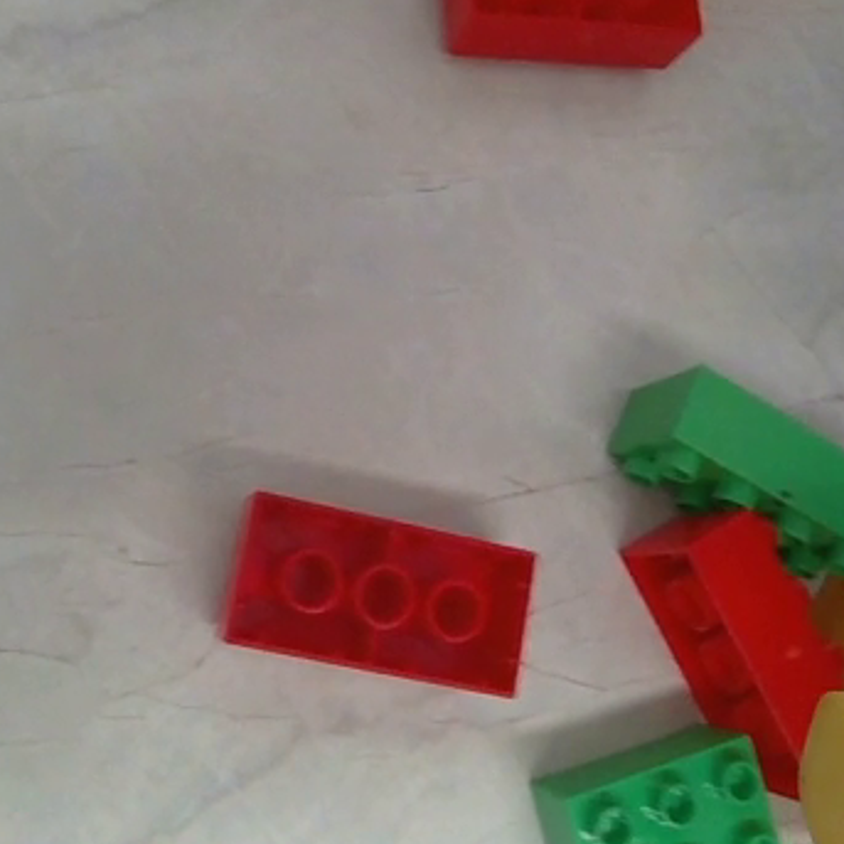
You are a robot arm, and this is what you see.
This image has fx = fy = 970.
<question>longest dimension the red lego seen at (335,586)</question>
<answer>6.3 cm</answer>
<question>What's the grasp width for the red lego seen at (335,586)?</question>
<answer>3.1 cm</answer>
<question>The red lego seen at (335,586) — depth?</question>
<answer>20.3 cm</answer>
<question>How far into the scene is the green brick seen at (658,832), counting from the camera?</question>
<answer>20.9 cm</answer>
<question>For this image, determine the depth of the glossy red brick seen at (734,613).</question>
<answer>21.0 cm</answer>
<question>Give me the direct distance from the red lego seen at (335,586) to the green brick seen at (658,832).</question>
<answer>8.9 cm</answer>
